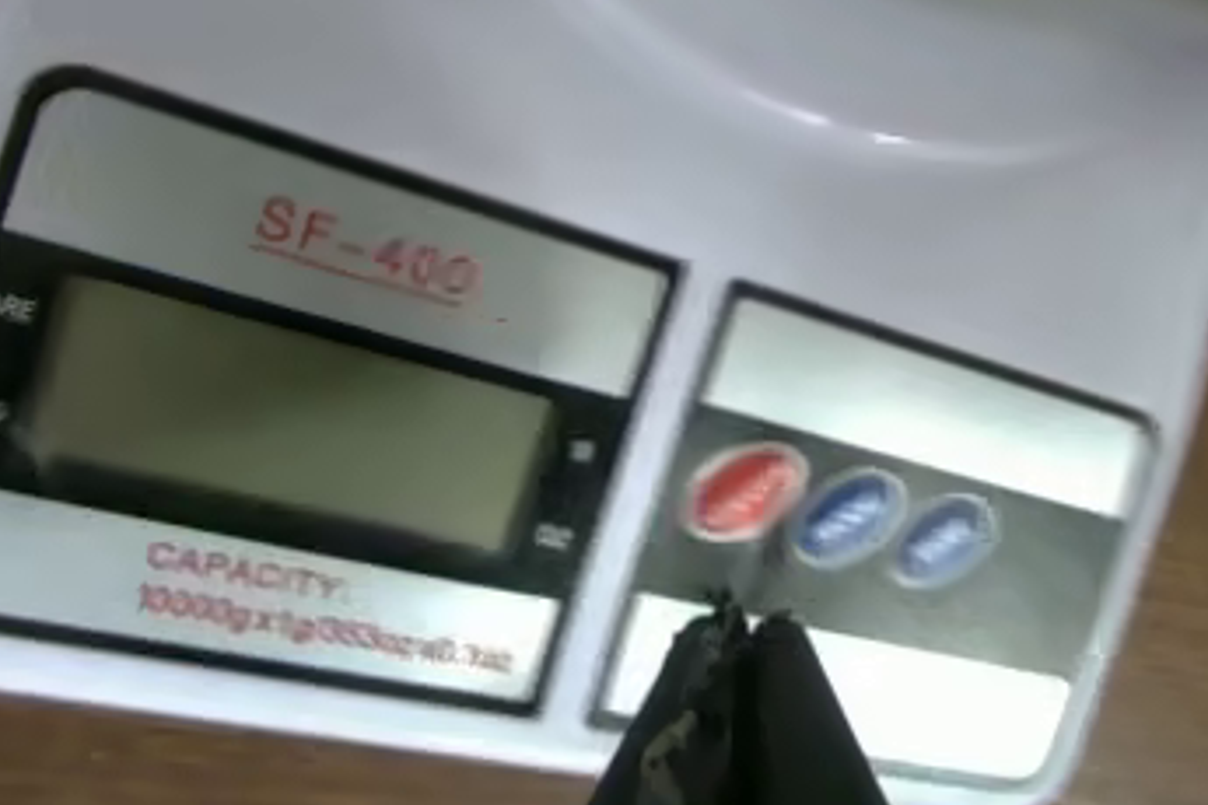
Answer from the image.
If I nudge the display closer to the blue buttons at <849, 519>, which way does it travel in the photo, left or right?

Right

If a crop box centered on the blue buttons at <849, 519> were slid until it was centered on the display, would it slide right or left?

Left

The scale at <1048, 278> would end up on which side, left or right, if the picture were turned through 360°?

Right

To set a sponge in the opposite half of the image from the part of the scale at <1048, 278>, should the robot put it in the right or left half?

Left

